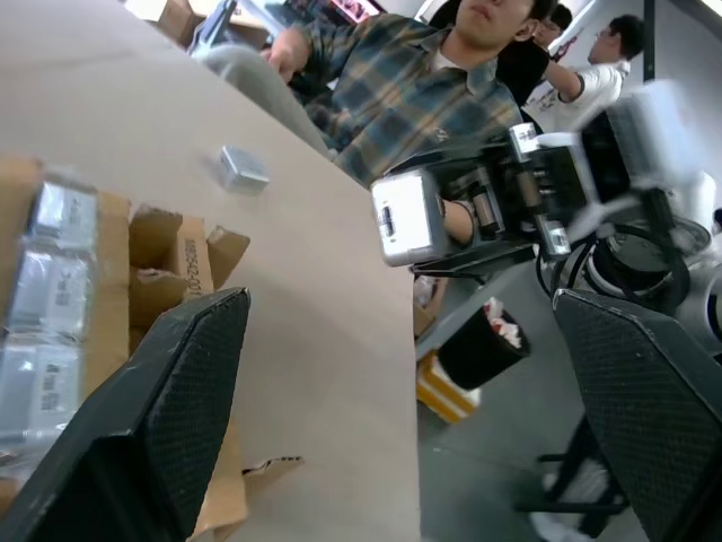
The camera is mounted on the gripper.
### From where this photo was taken, how far away is the spot at <393, 130>?
Options: 0.562 metres | 0.944 metres
0.944 metres

### What is the depth value of the spot at <214, 427>?
Options: 0.037 metres | 0.077 metres
0.077 metres

### depth from camera for the spot at <87, 280>
Options: 0.182 metres | 0.098 metres | 0.053 metres
0.182 metres

### Does the spot at <644, 183> or the spot at <387, 148> sit farther from the camera?
Options: the spot at <644, 183> | the spot at <387, 148>
the spot at <387, 148>

